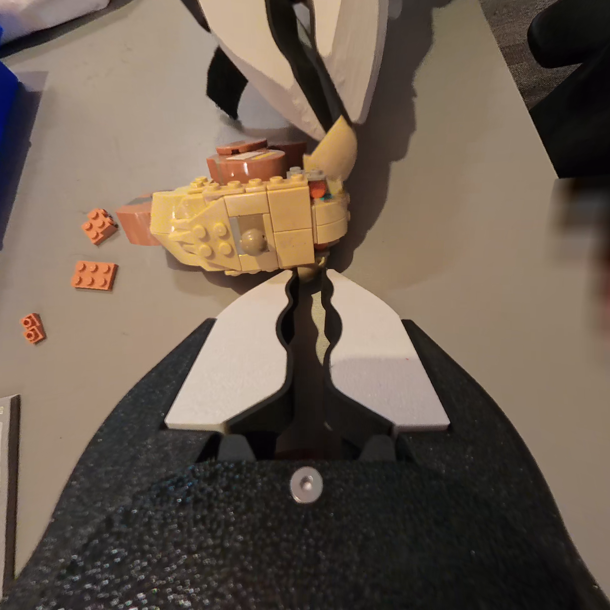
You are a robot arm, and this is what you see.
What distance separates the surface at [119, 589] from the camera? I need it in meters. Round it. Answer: 0.04 m
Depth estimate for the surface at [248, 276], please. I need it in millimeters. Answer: 156 mm
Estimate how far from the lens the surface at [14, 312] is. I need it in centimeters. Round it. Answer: 17 cm
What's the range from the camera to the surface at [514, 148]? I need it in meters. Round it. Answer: 0.15 m
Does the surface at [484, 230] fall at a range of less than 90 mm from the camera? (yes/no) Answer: no
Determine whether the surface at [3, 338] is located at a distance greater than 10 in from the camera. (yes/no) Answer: no
